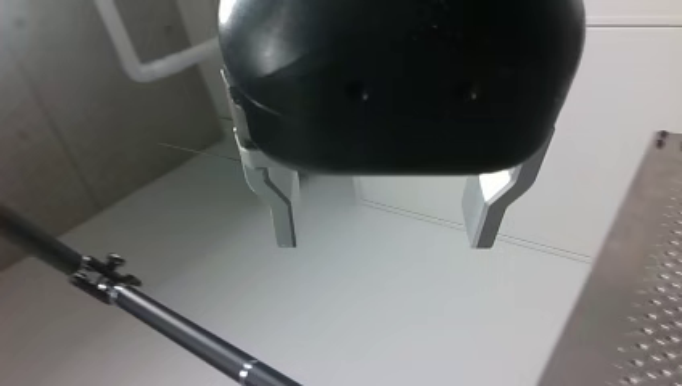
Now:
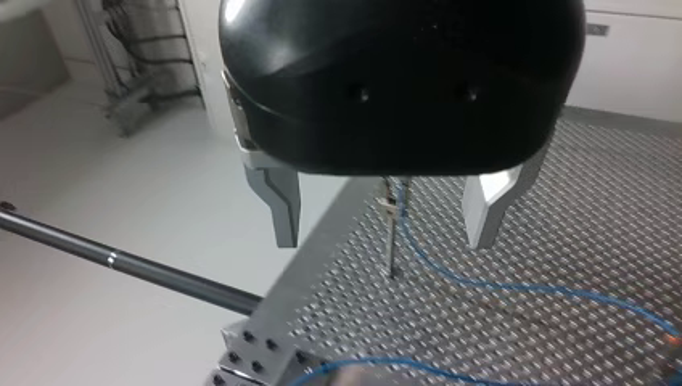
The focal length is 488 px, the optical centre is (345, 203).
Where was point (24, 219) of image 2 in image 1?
[148, 300]
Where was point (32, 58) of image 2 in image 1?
[190, 118]
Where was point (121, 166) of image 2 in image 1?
[263, 223]
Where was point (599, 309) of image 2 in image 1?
out of view
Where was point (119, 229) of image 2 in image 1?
[257, 292]
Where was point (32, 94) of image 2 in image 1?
[188, 151]
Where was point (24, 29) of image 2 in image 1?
[185, 91]
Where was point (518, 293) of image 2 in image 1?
out of view
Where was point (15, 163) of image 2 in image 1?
[166, 217]
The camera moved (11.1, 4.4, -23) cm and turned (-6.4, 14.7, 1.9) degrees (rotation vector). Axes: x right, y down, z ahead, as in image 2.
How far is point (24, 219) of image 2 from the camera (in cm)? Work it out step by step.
Match in image 1: (148, 300)
Lens distortion: small
With the camera's turn undone = (148, 300) rotated by (6.4, -14.7, -1.9) degrees = (-10, 264)
Parallax in y = 264 - 219 = 45 px
Pixels from centre = 264 - 203 = 61 px
Depth = (focal length * move down - pixels from centre * move ahead) / parallax = (488 * 4.4 - 61 * (-23)) / 45 = (2147.2 - (-1403)) / 45 = 3550.2 / 45 = 78.9 cm
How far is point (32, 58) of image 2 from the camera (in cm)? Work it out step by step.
Match in image 1: (190, 118)
Lens distortion: small
With the camera's turn undone = (190, 118) rotated by (6.4, -14.7, -1.9) degrees = (25, 53)
Parallax in x = 25 - 32 = -7 px, too small to triangulate
Depth ≈ 246.2 cm
